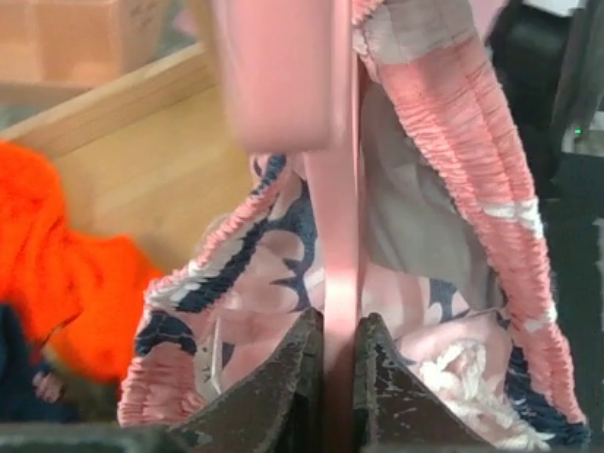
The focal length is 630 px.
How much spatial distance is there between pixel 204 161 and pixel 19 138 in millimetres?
167

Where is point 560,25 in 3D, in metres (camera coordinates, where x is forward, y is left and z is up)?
(0.459, -0.195, 0.151)

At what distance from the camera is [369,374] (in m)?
0.10

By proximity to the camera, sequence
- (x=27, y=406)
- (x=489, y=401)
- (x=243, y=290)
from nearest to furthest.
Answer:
(x=243, y=290) → (x=489, y=401) → (x=27, y=406)

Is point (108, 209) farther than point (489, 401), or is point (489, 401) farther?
point (108, 209)

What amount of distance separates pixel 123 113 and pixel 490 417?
526mm

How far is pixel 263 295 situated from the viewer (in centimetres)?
18.6

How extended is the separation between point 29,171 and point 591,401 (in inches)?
20.66

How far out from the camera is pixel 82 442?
0.117 feet

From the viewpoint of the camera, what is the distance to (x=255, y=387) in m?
0.10

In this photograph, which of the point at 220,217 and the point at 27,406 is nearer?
the point at 27,406

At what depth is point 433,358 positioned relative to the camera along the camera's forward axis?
0.705 feet

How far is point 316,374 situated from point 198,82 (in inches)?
22.88

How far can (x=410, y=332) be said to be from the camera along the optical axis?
21.4 cm

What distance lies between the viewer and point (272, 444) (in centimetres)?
7.3

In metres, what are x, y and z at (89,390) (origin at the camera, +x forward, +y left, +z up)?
(0.512, 0.165, -0.130)

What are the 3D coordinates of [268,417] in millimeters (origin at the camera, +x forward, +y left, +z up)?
(86, 4, -26)

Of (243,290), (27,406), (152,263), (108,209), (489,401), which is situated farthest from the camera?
(108,209)

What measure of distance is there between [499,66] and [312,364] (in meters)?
0.46

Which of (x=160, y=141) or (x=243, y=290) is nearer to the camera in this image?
(x=243, y=290)

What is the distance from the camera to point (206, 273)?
0.602 feet

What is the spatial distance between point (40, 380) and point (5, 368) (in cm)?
4.8

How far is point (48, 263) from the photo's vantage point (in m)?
0.55
